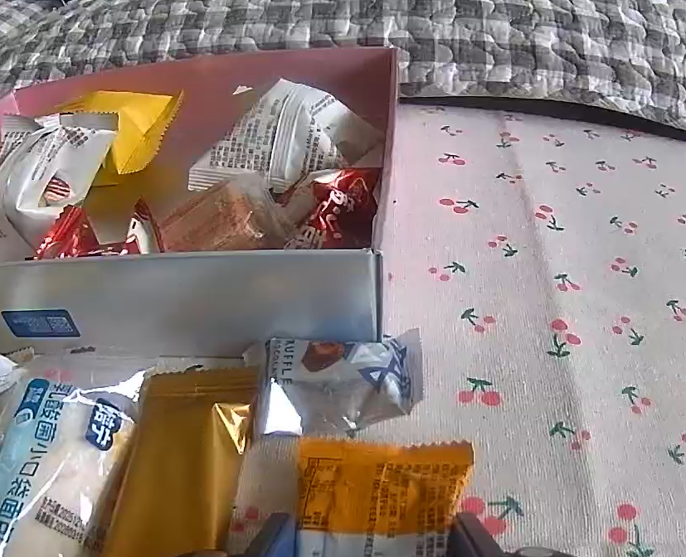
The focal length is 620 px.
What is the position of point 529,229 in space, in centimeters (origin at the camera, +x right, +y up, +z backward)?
(8.2, 2.3, -26.5)

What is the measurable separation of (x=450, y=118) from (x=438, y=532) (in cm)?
28.2

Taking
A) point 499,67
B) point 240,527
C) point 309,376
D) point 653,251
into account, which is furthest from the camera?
point 499,67

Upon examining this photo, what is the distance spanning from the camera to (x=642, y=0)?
1.175 ft

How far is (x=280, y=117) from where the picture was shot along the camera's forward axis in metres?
0.254

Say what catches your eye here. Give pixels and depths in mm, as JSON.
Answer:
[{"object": "pink-lined box", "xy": [128, 313], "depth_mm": 203}, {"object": "checked blanket", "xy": [460, 7], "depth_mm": 364}, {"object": "orange-and-white packet", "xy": [377, 537], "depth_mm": 126}, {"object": "white-and-blue packet", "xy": [54, 479], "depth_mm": 153}, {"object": "gold bar", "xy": [178, 471], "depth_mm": 165}, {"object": "silver truffle packet", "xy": [336, 380], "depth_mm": 182}]

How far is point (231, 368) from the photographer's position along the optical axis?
0.686 ft

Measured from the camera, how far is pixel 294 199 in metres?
0.230

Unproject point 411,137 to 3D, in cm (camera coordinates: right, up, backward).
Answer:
(3.7, 8.0, -33.8)

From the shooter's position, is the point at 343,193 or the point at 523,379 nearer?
the point at 523,379

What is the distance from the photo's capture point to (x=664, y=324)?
21.8 cm

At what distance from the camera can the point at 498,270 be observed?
24.5cm

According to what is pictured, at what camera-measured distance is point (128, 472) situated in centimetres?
16.6

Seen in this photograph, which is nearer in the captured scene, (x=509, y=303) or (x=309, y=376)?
(x=309, y=376)

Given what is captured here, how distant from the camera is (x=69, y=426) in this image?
0.165m

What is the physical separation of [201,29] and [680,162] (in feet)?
1.041

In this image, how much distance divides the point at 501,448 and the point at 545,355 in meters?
0.044

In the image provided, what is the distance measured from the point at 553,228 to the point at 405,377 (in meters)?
0.123
